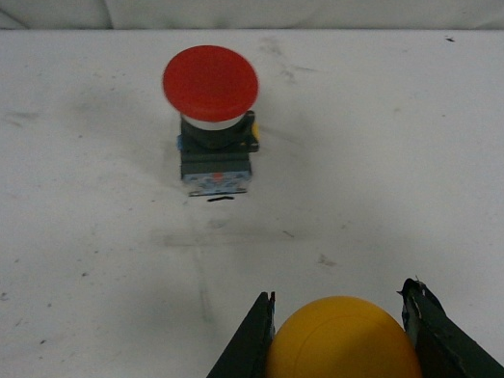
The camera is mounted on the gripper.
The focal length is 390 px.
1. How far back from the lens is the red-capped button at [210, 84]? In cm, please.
15.4 centimetres
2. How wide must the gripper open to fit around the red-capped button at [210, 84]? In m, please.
0.037 metres
